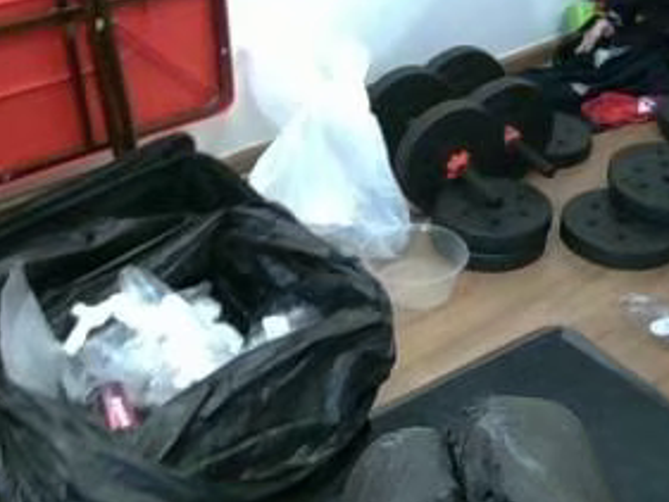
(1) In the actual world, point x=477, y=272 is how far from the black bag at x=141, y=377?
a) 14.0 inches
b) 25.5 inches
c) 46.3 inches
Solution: b
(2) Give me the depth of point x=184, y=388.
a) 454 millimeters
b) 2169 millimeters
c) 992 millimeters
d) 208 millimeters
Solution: c
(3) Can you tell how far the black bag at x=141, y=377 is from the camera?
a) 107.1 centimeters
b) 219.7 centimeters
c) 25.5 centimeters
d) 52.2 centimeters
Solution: a
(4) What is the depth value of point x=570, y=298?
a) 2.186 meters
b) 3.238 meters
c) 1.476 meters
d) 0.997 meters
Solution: c
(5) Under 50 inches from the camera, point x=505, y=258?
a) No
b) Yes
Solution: a
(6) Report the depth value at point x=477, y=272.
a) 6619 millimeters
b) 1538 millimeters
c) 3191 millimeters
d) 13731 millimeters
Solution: b
